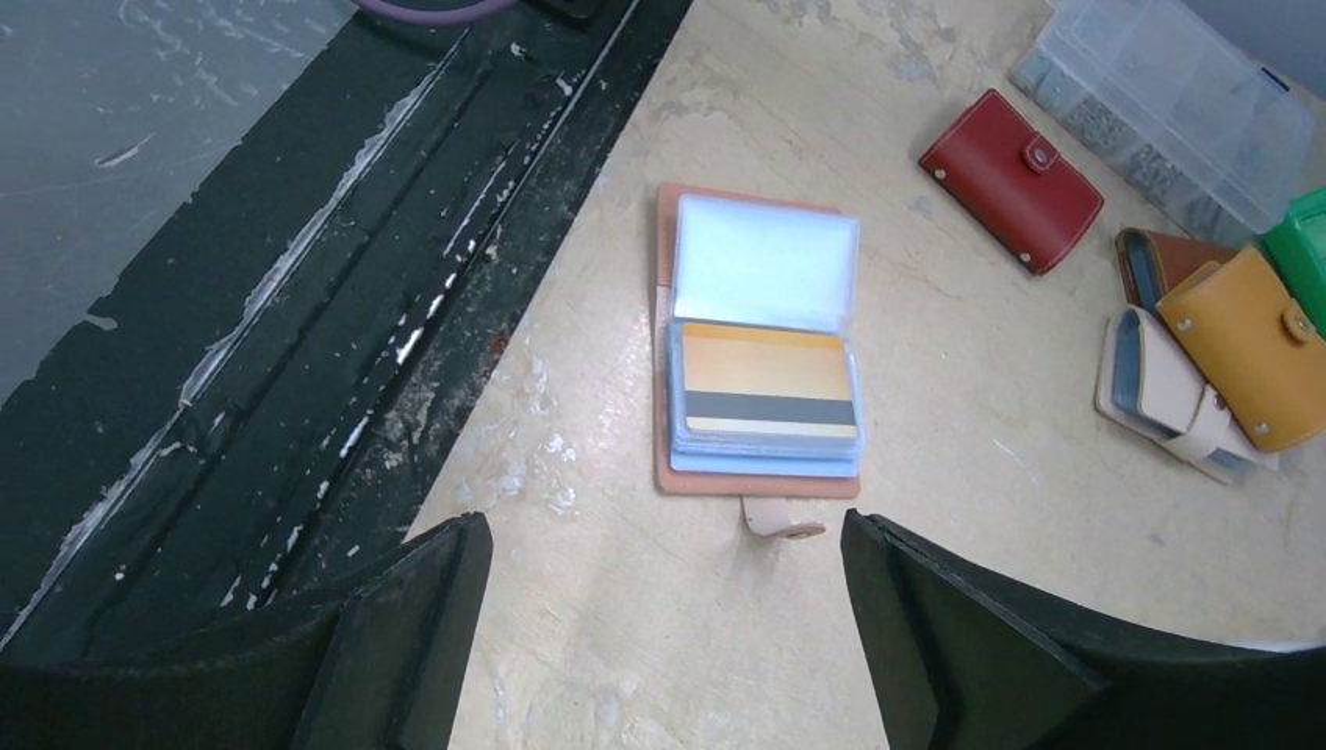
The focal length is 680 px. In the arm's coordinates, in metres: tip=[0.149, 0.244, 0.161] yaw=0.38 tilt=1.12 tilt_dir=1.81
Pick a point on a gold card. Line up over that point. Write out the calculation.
Gold card: pixel (766, 375)
Going straight down, the gripper lands at: (562, 597)
Gap right in the picture ≈ 0.090 m
Gap up in the picture ≈ 0.101 m
Picture right, in the arm's axes = (cos(yaw), sin(yaw)) = (cos(0.38), sin(0.38)) = (0.929, 0.371)
Picture up, in the arm's axes = (-sin(yaw), cos(yaw)) = (-0.371, 0.929)
Move = gap right × picture right + gap up × picture up = 0.090 × (0.929, 0.371) + 0.101 × (-0.371, 0.929) = (0.046, 0.127) m
Target = tip + move = (0.149, 0.244) + (0.046, 0.127) = (0.195, 0.371) m
Distance to move = √(0.046² + 0.127²) = 0.135 m
Lined up before the move (within 0.02 m)? 0.135 ≥ 0.02, so no
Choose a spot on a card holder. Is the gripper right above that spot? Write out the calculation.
Card holder: pixel (992, 160)
Going straight down, the gripper lands at: (562, 597)
Gap right in the picture ≈ 0.243 m
Gap up in the picture ≈ 0.254 m
Picture right, in the arm's axes = (cos(yaw), sin(yaw)) = (cos(0.38), sin(0.38)) = (0.929, 0.371)
Picture up, in the arm's axes = (-sin(yaw), cos(yaw)) = (-0.371, 0.929)
Move = gap right × picture right + gap up × picture up = 0.243 × (0.929, 0.371) + 0.254 × (-0.371, 0.929) = (0.132, 0.326) m
Target = tip + move = (0.149, 0.244) + (0.132, 0.326) = (0.281, 0.570) m
Distance to move = √(0.132² + 0.326²) = 0.352 m
Lined up (within 0.02 m)? 0.352 ≥ 0.02, so no
